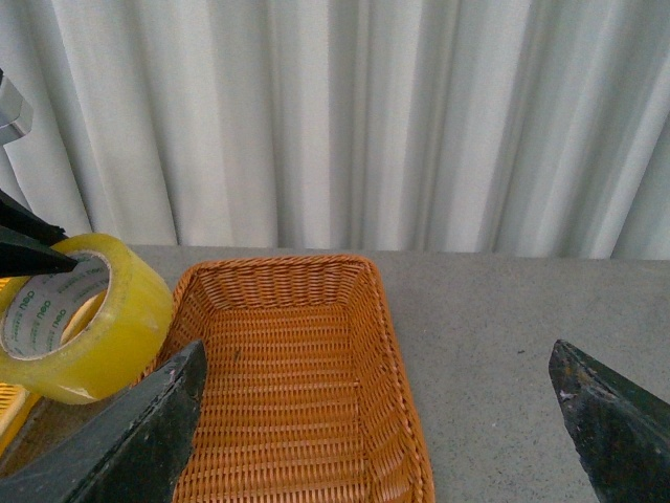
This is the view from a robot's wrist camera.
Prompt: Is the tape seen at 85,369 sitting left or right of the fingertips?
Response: left

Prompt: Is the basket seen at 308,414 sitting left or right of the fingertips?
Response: left

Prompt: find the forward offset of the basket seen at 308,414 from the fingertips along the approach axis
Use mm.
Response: roughly 193mm

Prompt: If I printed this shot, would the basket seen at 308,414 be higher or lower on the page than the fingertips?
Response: lower

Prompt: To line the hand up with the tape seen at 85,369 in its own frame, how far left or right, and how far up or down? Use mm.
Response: 156mm left / 110mm down

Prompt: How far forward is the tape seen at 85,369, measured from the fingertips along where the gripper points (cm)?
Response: roughly 10.2cm

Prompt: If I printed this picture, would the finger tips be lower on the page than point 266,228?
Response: yes

